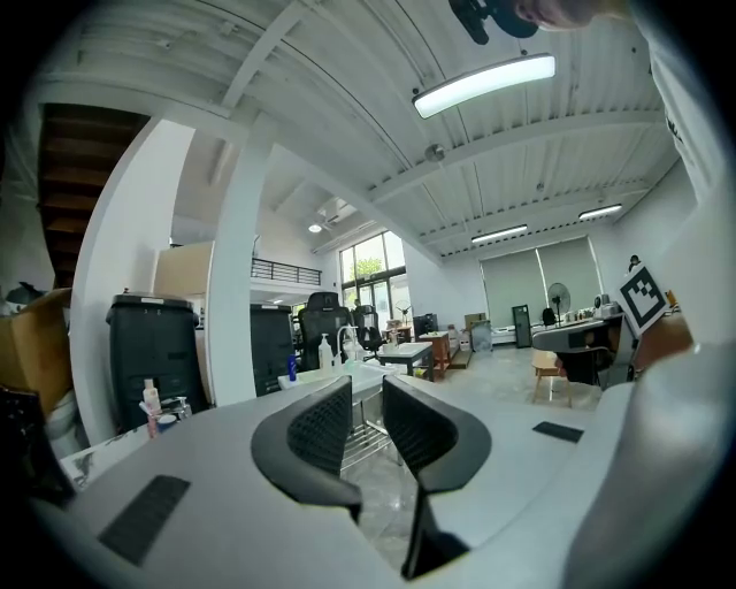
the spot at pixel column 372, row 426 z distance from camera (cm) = 135
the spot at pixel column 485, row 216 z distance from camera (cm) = 305
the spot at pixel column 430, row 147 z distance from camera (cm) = 128
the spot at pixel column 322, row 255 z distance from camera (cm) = 844
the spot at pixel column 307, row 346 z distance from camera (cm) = 160
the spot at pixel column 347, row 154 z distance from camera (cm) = 164
